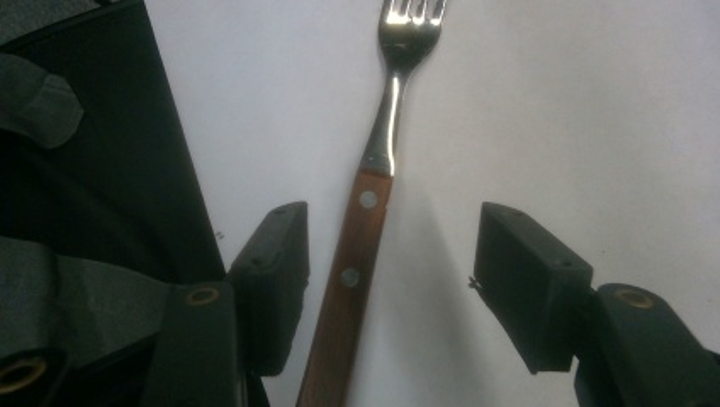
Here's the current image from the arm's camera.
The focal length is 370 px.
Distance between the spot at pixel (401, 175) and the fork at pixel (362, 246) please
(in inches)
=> Around 1.6 in.
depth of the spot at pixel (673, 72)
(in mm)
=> Around 137 mm.
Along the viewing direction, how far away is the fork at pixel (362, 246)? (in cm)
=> Around 10.7 cm.
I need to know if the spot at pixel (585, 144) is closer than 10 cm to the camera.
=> Nope.
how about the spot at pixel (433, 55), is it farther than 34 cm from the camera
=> Nope.
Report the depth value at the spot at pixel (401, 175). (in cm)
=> Around 13.7 cm.
